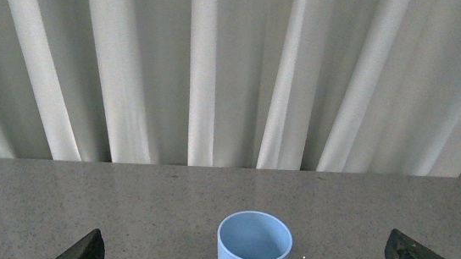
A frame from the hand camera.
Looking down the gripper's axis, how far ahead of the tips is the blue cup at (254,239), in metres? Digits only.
0.232
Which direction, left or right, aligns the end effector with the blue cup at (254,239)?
right
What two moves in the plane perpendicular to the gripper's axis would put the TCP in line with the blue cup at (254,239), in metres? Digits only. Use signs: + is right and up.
[0.045, -0.205]
